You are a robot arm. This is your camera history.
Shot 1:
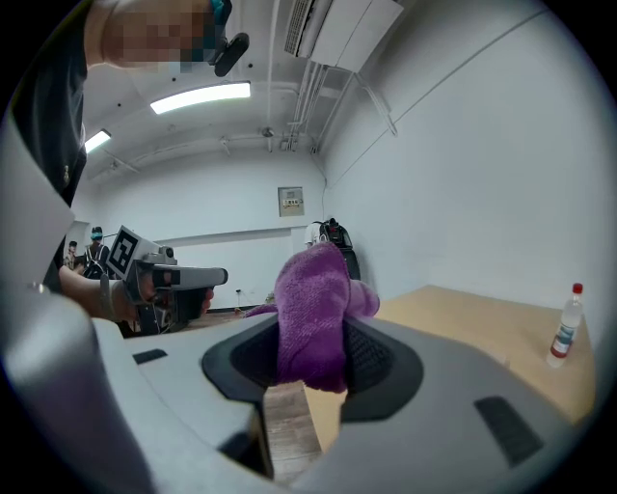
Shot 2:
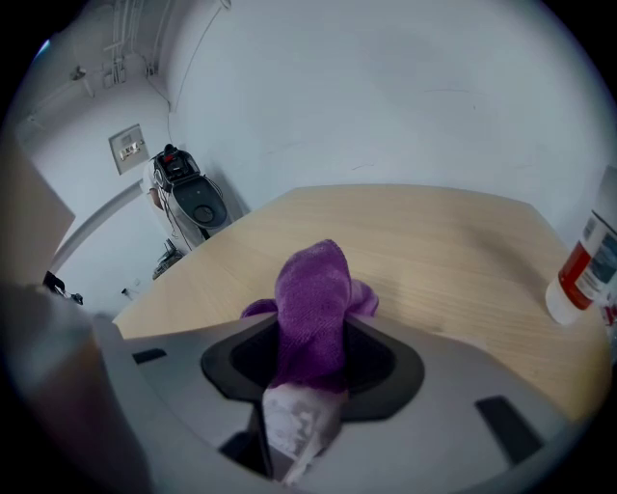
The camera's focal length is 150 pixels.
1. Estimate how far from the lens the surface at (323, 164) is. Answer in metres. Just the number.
0.61
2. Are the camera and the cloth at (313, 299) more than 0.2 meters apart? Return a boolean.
False
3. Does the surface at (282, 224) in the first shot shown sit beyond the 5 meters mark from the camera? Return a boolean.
False
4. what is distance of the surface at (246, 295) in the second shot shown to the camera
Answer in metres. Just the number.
0.22
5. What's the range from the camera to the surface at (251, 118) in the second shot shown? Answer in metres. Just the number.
0.66
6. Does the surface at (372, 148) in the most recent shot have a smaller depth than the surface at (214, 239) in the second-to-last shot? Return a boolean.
True
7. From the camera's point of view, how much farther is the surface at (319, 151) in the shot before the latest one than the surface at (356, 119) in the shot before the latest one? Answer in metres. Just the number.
1.42
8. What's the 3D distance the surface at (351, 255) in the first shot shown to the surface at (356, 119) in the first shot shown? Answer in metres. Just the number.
1.72
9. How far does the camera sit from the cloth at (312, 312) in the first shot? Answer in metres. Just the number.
0.08
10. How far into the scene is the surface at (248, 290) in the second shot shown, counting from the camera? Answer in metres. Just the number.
0.23
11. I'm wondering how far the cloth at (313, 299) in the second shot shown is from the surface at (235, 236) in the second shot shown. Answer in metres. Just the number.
0.44
